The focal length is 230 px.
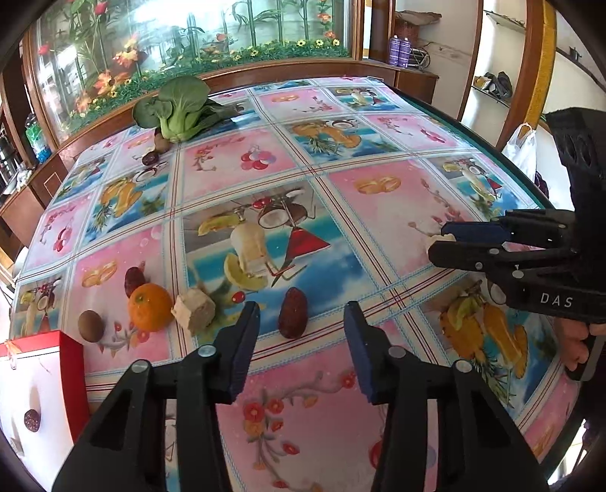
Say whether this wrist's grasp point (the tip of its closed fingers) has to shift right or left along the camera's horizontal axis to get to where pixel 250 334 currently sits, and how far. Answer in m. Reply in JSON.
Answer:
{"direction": "left", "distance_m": 0.020}

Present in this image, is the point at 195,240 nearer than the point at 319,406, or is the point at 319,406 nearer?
the point at 319,406

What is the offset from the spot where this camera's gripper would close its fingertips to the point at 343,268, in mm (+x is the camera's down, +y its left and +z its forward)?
(-22, -29, 24)

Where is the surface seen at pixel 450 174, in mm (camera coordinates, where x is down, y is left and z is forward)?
(-90, -181, 228)

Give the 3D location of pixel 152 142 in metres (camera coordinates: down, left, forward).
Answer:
(-0.178, 0.244, 0.299)

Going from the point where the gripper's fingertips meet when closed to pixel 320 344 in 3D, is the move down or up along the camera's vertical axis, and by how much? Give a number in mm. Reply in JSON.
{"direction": "down", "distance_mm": 19}

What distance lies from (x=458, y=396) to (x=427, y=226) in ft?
0.522

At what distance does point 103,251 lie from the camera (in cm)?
16.7

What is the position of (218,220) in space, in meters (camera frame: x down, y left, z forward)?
(-0.024, 0.067, 0.184)

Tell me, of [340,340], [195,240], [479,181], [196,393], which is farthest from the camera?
[479,181]

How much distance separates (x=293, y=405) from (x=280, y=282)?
0.077m

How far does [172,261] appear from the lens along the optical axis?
0.160 m

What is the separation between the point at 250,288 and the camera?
0.147 m

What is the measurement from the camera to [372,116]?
0.325m

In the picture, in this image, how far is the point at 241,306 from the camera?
140 mm

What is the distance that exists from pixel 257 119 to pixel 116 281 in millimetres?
291

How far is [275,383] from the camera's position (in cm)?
11.1

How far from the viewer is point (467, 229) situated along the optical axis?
0.140 m

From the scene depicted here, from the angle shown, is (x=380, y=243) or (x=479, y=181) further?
(x=479, y=181)

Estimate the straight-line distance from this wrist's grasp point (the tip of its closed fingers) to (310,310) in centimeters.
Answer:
1.0

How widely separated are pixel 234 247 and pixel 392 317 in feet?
0.393

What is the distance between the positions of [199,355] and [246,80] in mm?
1194

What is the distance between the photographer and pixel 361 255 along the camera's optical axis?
0.161 m

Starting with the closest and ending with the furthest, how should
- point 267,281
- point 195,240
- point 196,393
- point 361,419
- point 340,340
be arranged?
point 196,393 < point 361,419 < point 340,340 < point 267,281 < point 195,240

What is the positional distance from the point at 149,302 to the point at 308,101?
0.400m

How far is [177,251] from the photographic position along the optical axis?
165mm

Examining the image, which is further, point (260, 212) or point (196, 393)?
point (260, 212)
